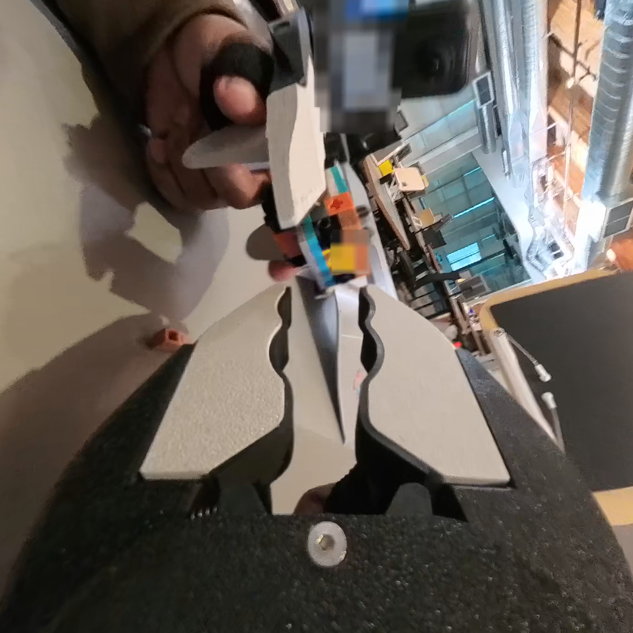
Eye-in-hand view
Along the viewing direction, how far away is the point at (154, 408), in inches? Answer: 3.0 in
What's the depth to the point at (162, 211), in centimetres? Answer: 21.2 cm
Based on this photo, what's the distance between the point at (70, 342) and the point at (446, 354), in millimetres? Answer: 143 mm
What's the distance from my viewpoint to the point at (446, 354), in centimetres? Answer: 9.2 cm
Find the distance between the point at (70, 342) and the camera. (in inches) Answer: 5.5 in
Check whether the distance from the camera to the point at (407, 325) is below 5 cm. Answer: no
